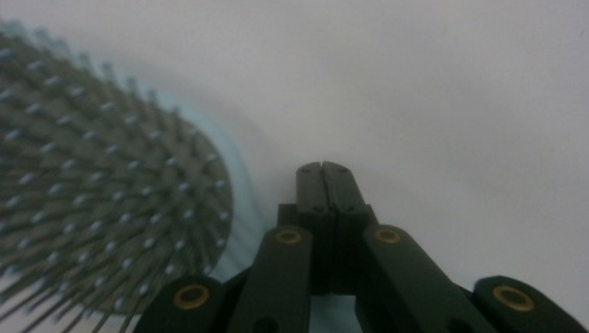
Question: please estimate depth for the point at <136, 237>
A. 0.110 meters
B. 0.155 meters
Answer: A

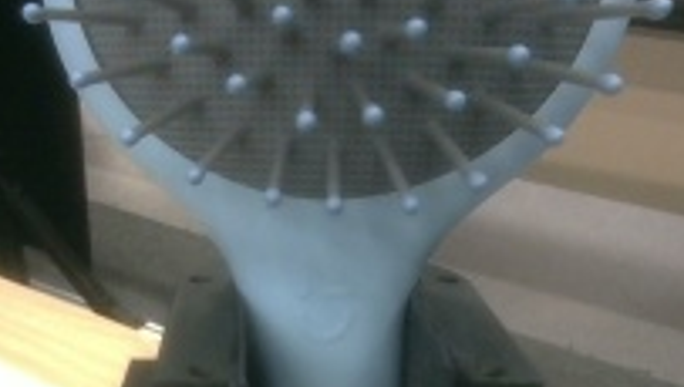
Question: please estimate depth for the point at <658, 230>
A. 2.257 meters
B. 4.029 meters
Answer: A

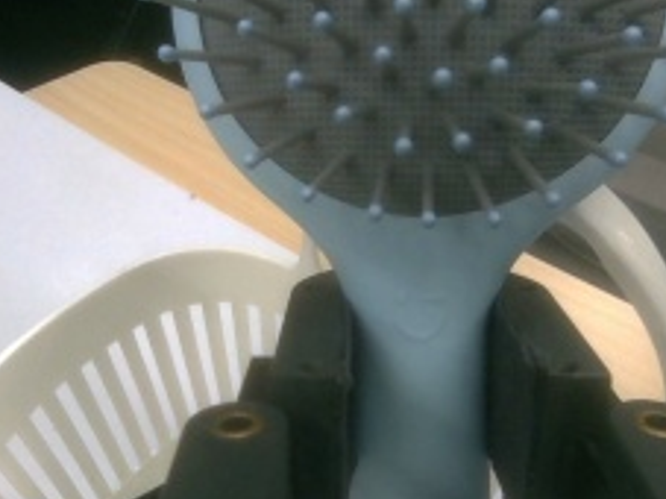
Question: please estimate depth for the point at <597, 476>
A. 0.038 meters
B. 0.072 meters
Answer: B

